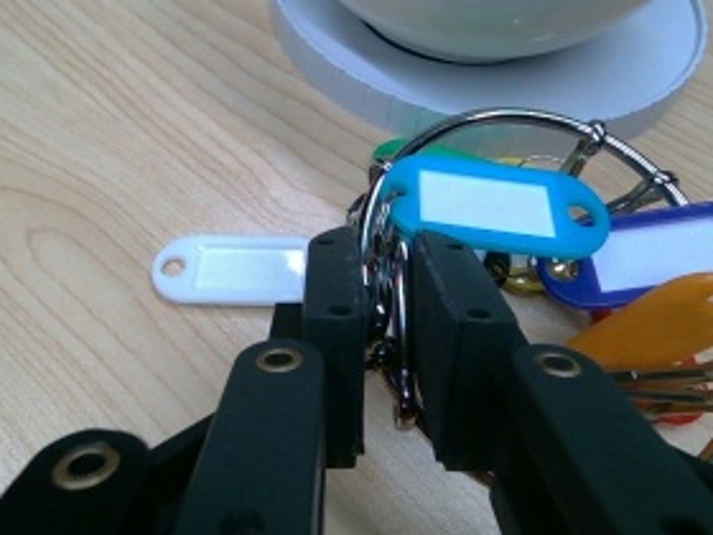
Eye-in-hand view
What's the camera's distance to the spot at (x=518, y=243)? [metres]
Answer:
0.116 m
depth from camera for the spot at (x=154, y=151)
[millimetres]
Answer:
174 mm
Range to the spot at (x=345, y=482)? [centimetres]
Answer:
12.8 cm
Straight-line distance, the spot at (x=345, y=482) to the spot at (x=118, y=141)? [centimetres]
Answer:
12.5 cm
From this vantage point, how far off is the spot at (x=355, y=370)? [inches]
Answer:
3.1 in
